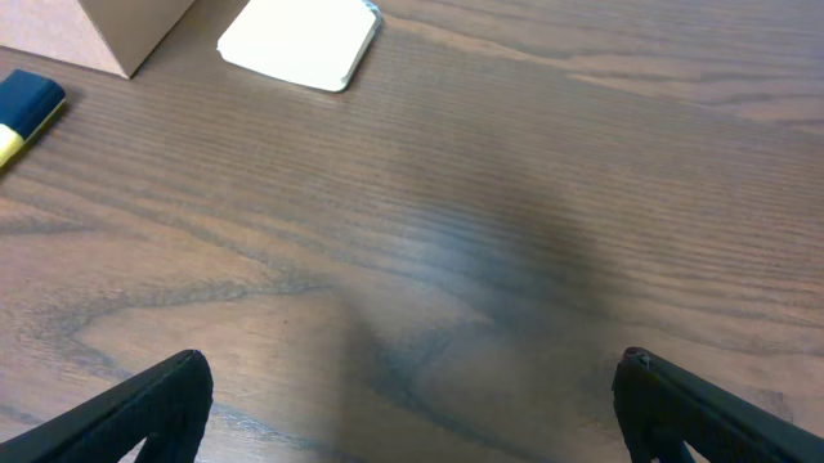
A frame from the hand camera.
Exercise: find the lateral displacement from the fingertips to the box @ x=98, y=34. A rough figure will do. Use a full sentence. The TCP must translate sideways to align with the box @ x=98, y=34, by 16 cm left.
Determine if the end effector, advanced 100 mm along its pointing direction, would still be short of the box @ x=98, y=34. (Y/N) Y.
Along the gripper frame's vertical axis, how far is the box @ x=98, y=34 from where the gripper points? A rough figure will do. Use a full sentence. The gripper's vertical error to the box @ x=98, y=34, expressed in its own frame, is 7 cm up.
